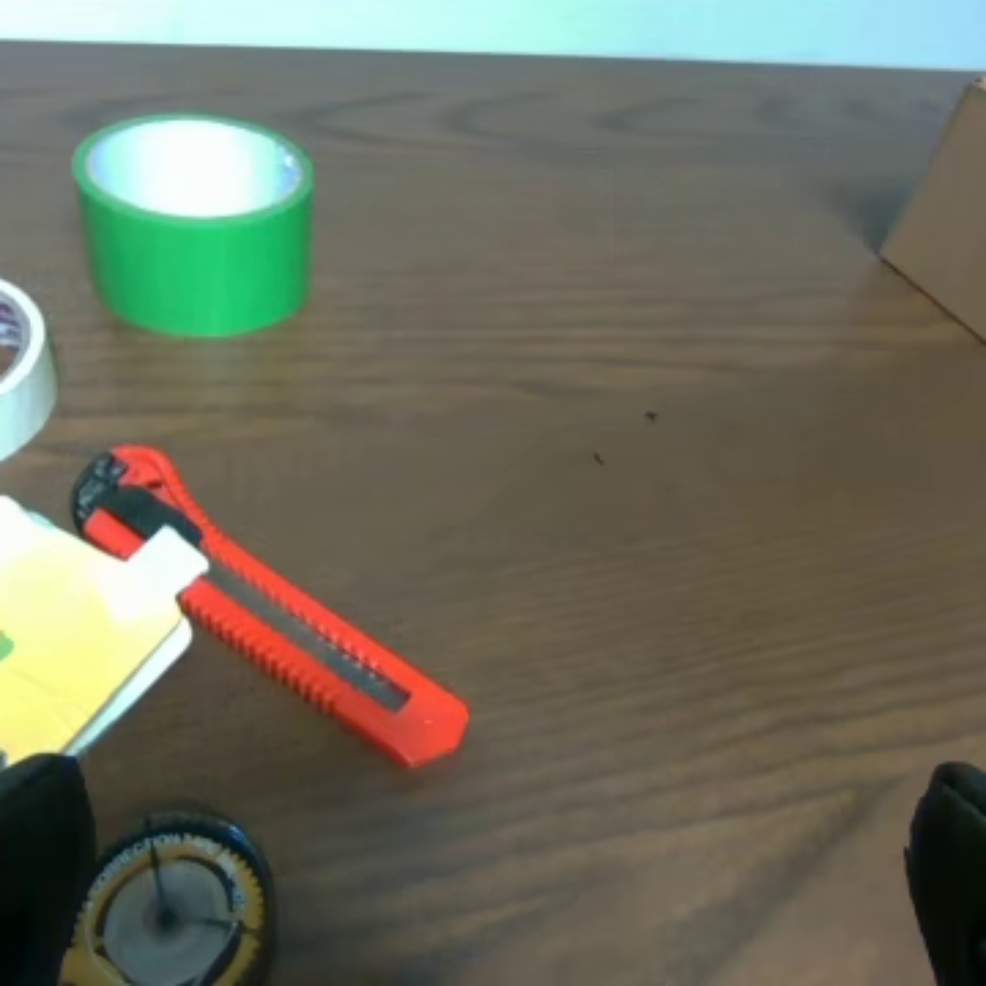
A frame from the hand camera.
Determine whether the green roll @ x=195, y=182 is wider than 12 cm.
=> No.
